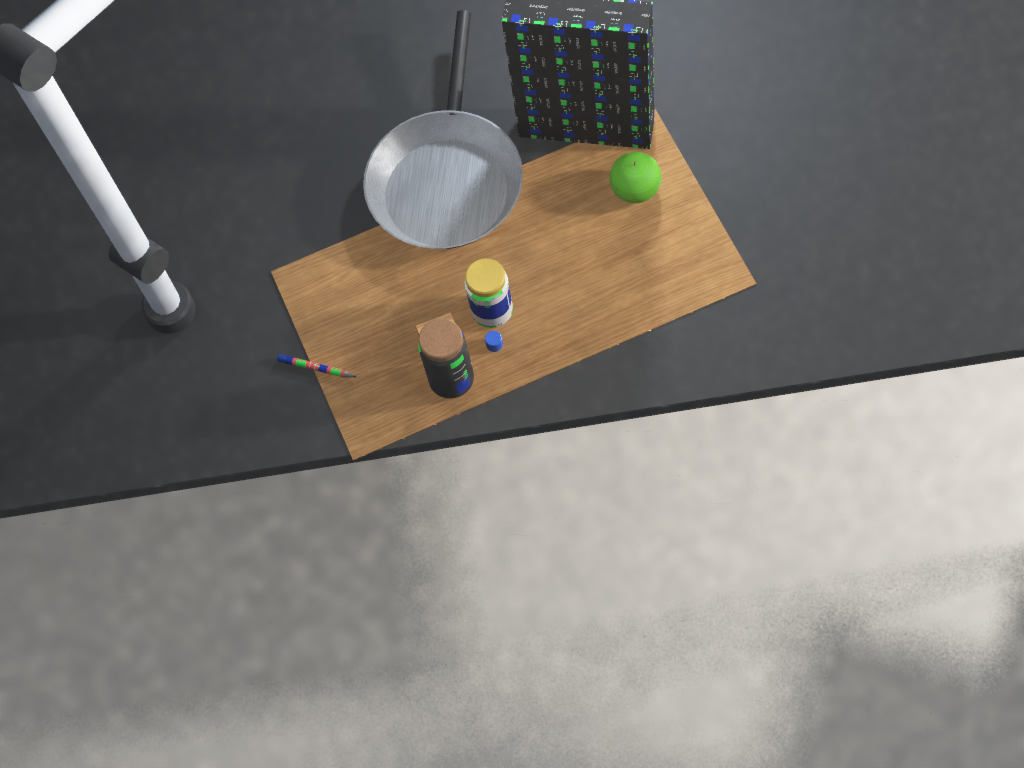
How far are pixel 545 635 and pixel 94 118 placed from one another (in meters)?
1.25

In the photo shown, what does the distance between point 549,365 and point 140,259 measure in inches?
23.39

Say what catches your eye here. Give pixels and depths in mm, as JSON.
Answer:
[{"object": "pan", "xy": [444, 170], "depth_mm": 2643}, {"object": "marker", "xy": [313, 366], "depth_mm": 2516}]

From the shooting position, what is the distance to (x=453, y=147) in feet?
8.72

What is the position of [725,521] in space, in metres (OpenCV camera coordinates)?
(0.408, 0.263, 3.313)

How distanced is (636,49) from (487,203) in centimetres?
35.3

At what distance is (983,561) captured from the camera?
10.623 ft

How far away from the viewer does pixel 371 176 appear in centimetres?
261.4

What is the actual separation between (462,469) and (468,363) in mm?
992

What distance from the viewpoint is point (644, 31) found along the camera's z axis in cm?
236.8

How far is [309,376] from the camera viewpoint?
8.282 feet

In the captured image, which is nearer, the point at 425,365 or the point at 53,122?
the point at 53,122

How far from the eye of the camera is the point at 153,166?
269.9cm

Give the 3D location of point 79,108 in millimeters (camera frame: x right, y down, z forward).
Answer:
(-687, -438, 2756)

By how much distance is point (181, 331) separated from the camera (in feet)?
8.44

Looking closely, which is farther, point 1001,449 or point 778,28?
point 1001,449

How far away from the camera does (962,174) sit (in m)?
2.57

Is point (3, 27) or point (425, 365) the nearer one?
point (3, 27)
